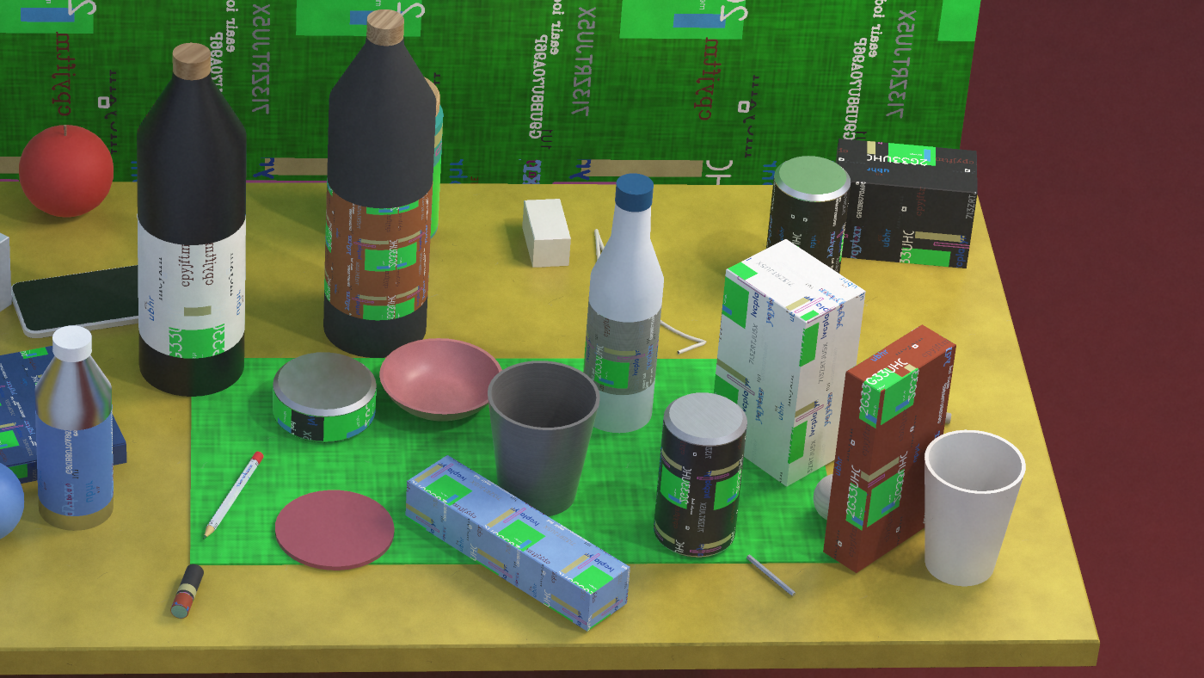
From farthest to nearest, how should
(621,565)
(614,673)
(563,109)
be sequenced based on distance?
1. (614,673)
2. (563,109)
3. (621,565)

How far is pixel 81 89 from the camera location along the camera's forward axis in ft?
11.76

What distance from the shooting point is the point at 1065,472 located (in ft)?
14.04

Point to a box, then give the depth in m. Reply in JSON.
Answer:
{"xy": [546, 233], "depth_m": 3.419}

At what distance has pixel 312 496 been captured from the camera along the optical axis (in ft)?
10.34

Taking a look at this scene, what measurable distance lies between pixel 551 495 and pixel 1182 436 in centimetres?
138.6

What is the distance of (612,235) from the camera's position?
3158 millimetres

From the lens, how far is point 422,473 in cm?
312.8

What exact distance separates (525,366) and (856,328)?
269 millimetres

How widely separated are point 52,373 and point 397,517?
30.6cm

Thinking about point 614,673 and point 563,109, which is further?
point 614,673

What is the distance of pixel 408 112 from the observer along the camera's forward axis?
3177mm

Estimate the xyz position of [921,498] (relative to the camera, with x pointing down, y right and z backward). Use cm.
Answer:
(12.8, 25.7, -314.6)

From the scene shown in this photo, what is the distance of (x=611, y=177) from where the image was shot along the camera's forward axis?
145.30 inches

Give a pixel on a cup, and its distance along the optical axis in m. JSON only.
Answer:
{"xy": [968, 503], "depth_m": 3.058}

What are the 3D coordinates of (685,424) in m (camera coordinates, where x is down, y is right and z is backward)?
(0.067, 0.066, -3.066)

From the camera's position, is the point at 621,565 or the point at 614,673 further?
the point at 614,673

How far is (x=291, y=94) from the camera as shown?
141.91 inches

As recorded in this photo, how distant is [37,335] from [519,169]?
1.868 ft
